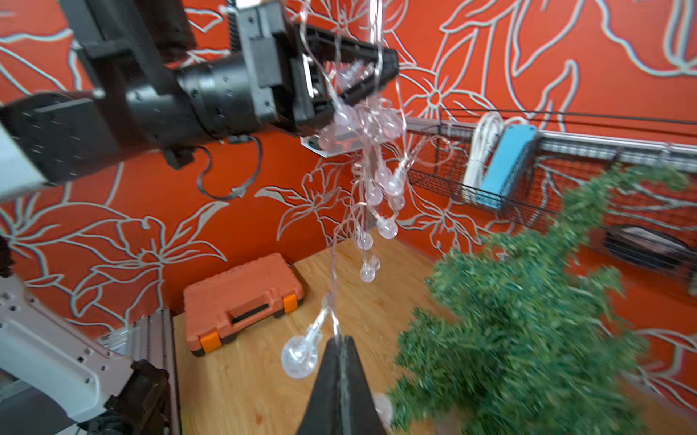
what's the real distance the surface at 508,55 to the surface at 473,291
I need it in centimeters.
50.8 cm
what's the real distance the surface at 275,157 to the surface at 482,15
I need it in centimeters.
58.6 cm
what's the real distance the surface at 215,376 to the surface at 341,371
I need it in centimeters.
56.5 cm
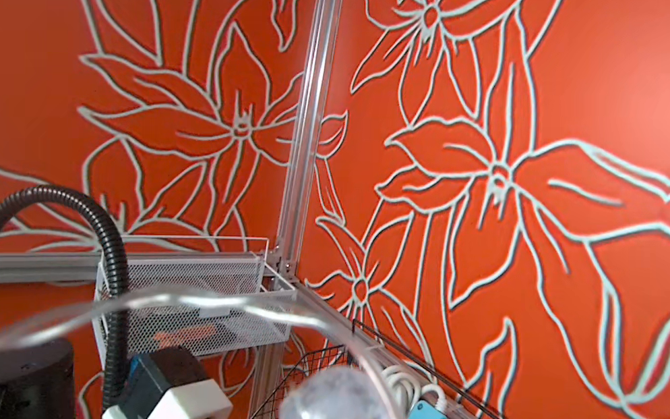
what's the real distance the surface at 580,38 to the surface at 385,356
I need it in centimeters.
45.2 cm
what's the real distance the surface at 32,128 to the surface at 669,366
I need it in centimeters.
78.3 cm
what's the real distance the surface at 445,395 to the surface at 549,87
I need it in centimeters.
35.7 cm
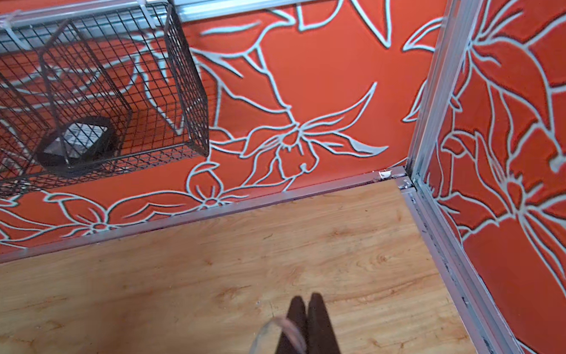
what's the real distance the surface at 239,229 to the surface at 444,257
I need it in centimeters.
39.3 cm
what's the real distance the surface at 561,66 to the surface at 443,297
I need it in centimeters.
35.1 cm
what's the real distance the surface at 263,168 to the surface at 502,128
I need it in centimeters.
41.7 cm
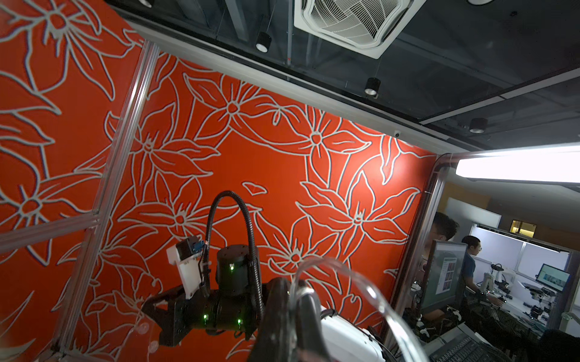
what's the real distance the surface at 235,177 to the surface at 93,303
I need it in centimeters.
61.2 cm
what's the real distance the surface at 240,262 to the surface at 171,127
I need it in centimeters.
52.8 cm
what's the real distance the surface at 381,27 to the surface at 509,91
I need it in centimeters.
131.4 cm
